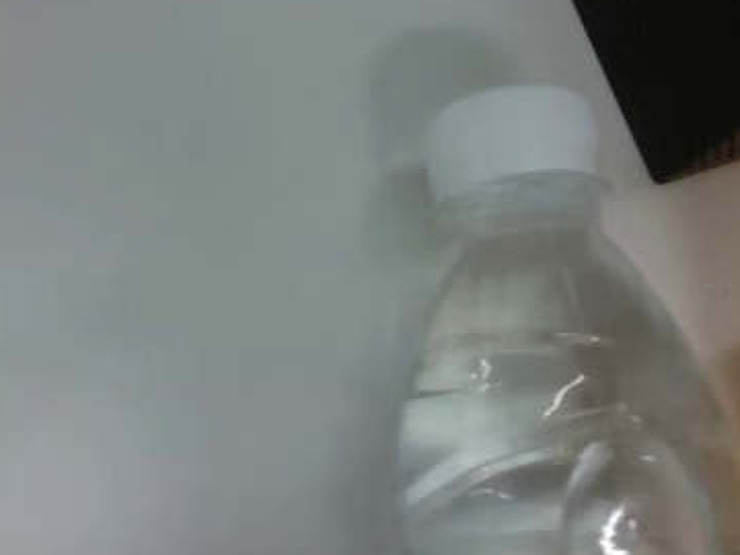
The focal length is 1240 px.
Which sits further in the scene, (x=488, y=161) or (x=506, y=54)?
(x=506, y=54)

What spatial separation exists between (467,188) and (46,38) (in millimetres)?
92

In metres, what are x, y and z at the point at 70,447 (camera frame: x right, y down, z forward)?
(-0.056, 0.032, 0.230)

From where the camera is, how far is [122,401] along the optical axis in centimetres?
23.4

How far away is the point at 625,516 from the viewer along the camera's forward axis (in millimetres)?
188

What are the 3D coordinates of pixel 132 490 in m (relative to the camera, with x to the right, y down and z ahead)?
(-0.044, 0.040, 0.231)

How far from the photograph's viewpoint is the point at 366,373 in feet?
0.807

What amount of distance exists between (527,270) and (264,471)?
0.063 m

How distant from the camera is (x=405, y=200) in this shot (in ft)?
0.842

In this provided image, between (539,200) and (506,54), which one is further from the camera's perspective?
(506,54)

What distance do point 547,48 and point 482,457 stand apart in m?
0.110

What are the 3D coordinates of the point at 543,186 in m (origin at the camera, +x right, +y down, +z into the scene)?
(0.031, -0.016, 0.225)

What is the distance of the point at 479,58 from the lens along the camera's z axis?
268mm

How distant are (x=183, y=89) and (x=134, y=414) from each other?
2.65 inches

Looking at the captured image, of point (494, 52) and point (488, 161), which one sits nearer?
point (488, 161)

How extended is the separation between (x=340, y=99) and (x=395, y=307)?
0.046m

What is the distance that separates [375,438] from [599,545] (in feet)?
0.218

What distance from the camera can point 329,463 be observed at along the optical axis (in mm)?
240

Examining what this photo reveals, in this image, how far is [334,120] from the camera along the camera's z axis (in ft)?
0.845

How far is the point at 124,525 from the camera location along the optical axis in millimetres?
229

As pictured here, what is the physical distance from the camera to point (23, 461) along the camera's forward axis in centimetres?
22.8
